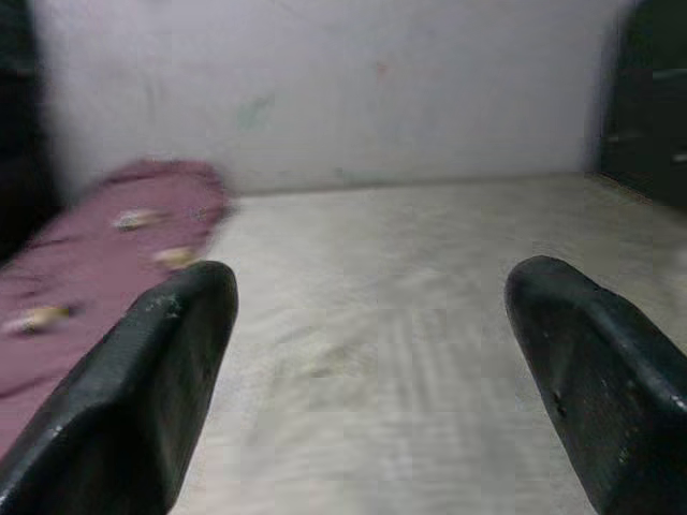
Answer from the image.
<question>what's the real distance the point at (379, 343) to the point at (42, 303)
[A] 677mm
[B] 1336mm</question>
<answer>A</answer>
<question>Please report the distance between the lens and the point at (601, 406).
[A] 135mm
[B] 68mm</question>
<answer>B</answer>
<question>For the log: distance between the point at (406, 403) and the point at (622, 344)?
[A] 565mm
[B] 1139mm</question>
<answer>A</answer>
